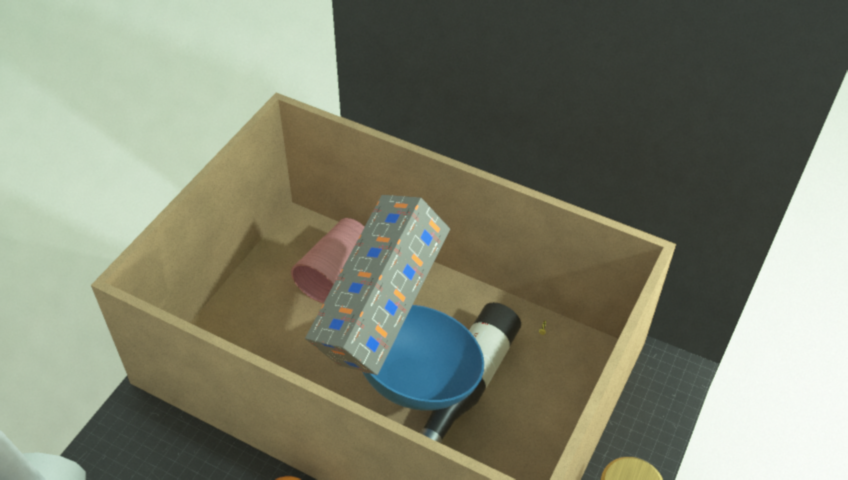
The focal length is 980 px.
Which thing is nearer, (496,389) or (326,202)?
(496,389)

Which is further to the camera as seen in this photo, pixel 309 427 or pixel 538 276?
pixel 538 276

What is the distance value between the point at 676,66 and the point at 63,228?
159.9 cm

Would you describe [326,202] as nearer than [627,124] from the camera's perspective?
No

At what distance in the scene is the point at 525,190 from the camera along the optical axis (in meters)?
1.287

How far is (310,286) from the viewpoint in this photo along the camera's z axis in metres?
1.442

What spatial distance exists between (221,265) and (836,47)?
0.876 m

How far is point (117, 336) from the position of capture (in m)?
1.250

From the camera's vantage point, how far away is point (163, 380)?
127.7 centimetres

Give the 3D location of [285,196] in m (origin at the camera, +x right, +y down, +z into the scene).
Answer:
(-0.217, -0.068, 1.534)

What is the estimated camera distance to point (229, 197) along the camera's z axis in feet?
4.517

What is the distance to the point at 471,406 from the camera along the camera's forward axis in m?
1.290

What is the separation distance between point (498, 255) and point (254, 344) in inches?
14.53

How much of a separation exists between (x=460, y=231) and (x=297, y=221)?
0.285 m

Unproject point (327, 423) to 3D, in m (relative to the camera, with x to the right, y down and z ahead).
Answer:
(-0.111, 0.210, 1.121)

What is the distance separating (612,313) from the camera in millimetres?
1365

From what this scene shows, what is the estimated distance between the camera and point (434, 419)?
125.9 centimetres
